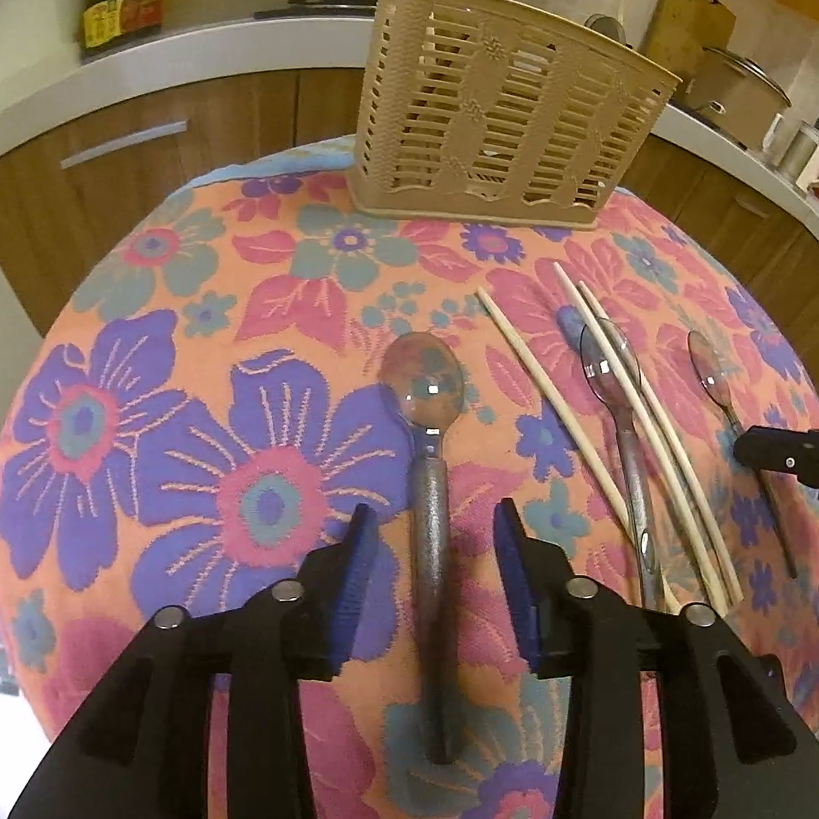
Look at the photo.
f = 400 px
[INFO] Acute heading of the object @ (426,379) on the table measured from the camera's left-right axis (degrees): 84°
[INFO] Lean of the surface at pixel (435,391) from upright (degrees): 83°
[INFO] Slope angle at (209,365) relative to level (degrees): 0°
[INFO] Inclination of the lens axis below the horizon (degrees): 59°
